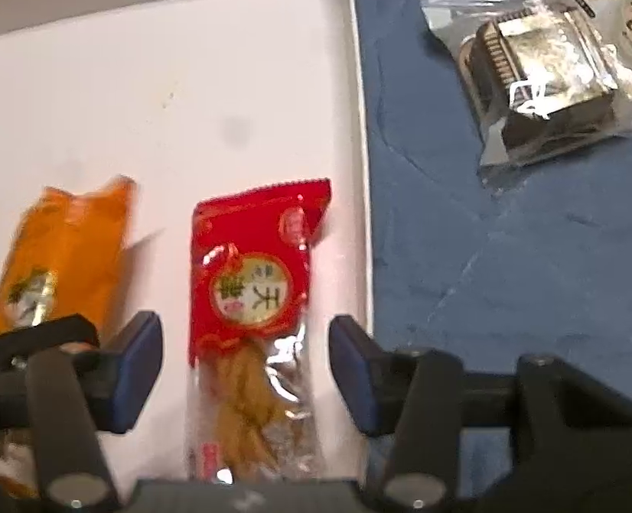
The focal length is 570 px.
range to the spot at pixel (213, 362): 202 millimetres
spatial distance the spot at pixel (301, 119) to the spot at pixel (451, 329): 116 millimetres
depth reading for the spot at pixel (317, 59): 270 millimetres
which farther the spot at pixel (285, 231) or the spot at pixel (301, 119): The spot at pixel (301, 119)
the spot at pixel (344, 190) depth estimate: 245 millimetres
